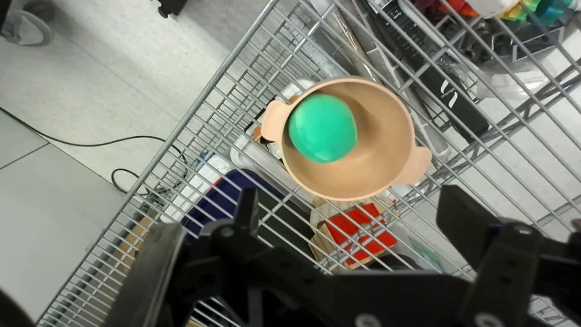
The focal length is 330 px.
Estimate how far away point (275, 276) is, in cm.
8.7
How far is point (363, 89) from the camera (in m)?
0.277
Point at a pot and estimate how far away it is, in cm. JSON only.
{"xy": [381, 145], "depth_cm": 28.9}
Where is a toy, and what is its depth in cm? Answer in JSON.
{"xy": [323, 128], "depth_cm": 26.9}
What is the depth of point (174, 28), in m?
1.012
